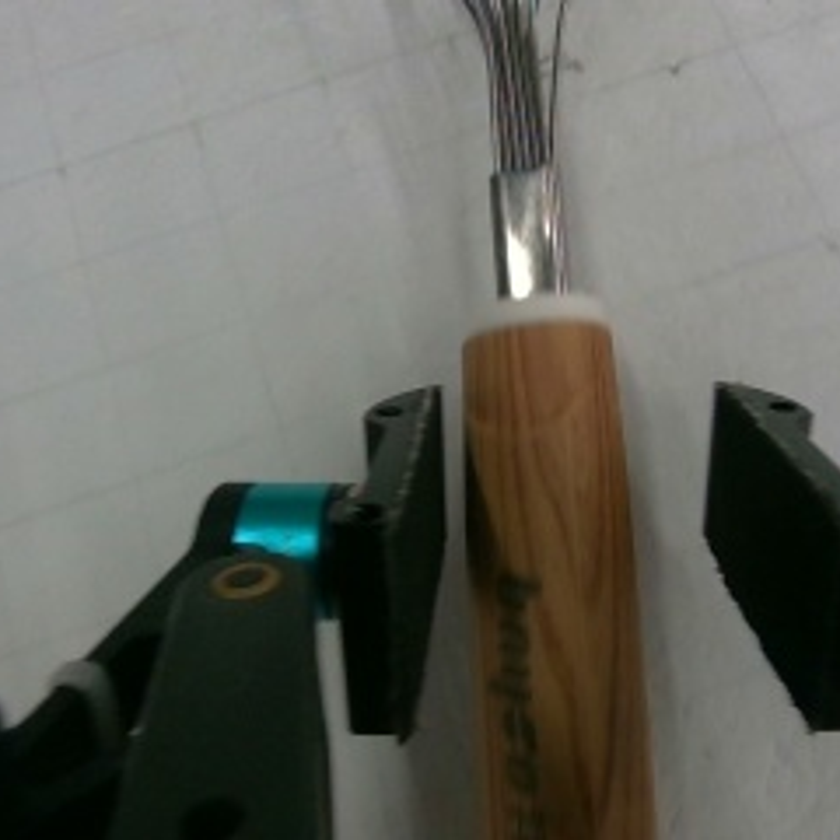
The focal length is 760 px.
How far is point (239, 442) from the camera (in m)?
0.121
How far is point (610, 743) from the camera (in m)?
0.080
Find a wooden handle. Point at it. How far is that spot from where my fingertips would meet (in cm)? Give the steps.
Where the fingertips would meet: pixel (559, 463), depth ≈ 11.2 cm
Wooden handle: pixel (565, 722), depth ≈ 8.0 cm
Forward = object depth - fingertip depth = 8.0 - 11.2 = -3.2 cm
Right of the fingertips ≈ -0.2 cm
Down from the fingertips ≈ 2.5 cm
Total distance = sqrt(forward^2 + right^2 + down^2) = sqrt((-3.2)^2 + (-0.2)^2 + 2.5^2) = 4.1 cm
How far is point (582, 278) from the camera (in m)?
0.125
